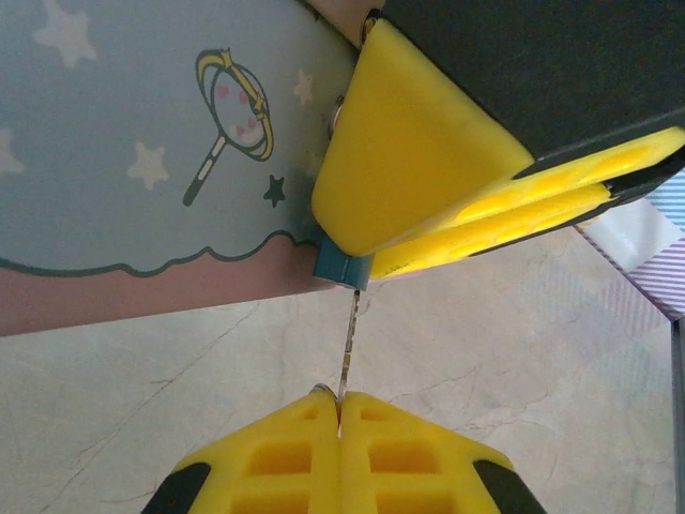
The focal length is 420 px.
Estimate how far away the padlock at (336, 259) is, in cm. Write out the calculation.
True size ≈ 1.1 cm
Edges: (317, 253), (368, 270)
Apparent size = √((368 − 317)² + (270 − 253)²) = 54 px
Depth = focal length × true size / apparent size = 420 × 1.1 / 54 = 8.6 cm
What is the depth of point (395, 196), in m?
0.073
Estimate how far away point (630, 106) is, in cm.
5.8
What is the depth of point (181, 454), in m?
0.152
